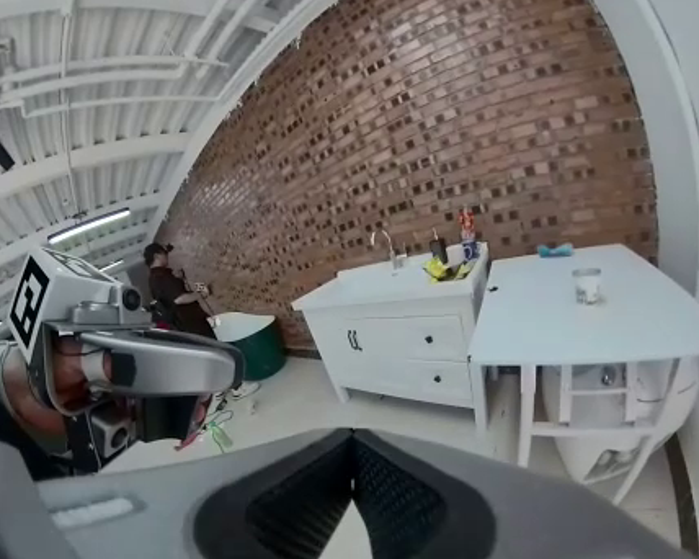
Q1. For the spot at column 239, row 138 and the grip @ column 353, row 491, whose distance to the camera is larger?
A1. spot at column 239, row 138

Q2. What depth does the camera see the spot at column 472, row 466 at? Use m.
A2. 0.062

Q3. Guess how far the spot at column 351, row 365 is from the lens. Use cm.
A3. 138.1

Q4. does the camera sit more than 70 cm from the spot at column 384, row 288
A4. Yes

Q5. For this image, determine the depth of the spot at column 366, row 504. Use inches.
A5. 3.2

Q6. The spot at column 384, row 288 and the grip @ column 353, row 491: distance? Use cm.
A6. 108.9

